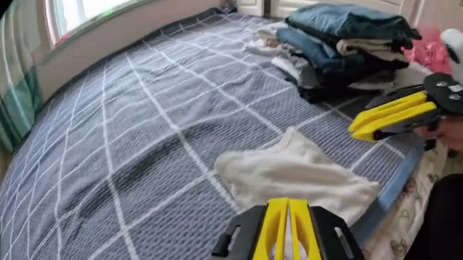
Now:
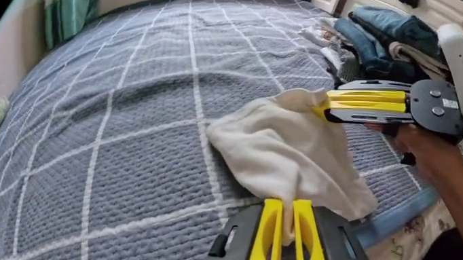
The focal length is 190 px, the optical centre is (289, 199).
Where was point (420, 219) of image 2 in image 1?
[412, 181]
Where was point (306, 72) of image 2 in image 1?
[270, 90]
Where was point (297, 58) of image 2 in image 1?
[255, 79]
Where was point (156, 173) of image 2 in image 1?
[198, 234]
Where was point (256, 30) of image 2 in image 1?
[205, 63]
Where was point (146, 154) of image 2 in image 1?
[178, 222]
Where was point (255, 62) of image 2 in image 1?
[222, 98]
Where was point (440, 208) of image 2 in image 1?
[425, 164]
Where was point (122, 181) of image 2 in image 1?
[170, 253]
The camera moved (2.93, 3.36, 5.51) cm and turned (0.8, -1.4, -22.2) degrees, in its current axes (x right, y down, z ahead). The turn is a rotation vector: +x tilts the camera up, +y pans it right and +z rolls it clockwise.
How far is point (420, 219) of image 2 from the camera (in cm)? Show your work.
In image 1: (412, 181)
Lens distortion: too large to triangulate
Estimated depth ≈ 28.8 cm
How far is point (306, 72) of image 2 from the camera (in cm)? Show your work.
In image 1: (270, 90)
Lens distortion: too large to triangulate
Estimated depth ≈ 42.1 cm
